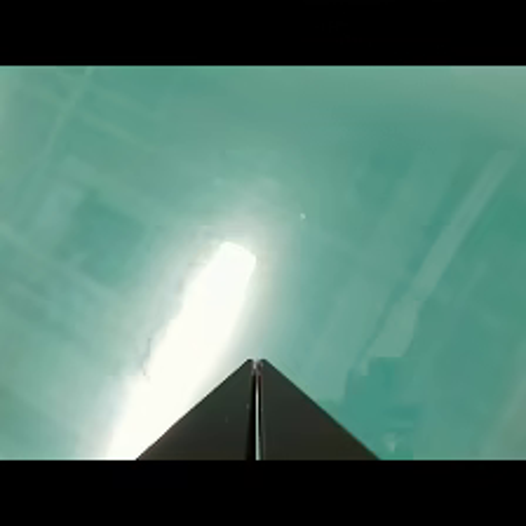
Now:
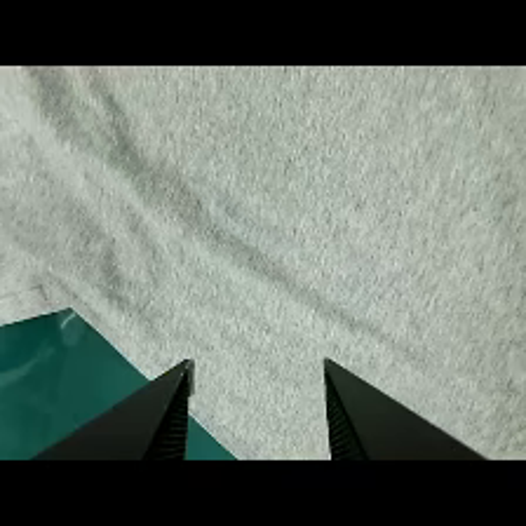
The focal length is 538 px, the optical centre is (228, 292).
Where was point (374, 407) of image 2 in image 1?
on the gripper
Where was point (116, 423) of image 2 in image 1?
on the gripper
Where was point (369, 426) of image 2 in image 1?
on the gripper
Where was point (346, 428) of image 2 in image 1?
on the gripper
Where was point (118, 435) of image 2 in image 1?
on the gripper
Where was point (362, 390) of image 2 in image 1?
on the gripper
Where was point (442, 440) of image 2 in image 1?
on the gripper
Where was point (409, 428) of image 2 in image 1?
on the gripper
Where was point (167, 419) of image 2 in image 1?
on the gripper
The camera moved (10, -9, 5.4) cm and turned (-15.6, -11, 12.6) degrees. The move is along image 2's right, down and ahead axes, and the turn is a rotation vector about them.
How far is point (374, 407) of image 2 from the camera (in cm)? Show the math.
In image 1: it moves with the camera, so can't triangulate
Estimated depth ≈ 12.8 cm
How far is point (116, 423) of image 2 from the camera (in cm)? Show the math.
In image 1: it moves with the camera, so can't triangulate
Estimated depth ≈ 12.1 cm
